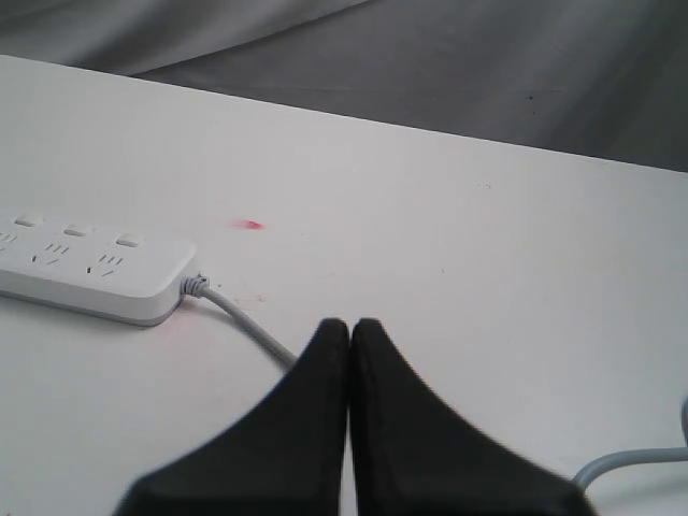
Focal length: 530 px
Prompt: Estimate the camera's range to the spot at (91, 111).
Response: Approximately 65.9 cm

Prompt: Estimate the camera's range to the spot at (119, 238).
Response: Approximately 39.7 cm

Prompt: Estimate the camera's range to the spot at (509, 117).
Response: Approximately 118.1 cm

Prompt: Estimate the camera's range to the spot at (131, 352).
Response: Approximately 34.6 cm

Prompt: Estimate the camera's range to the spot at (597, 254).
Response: Approximately 48.2 cm

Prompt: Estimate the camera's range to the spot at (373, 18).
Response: Approximately 112.9 cm

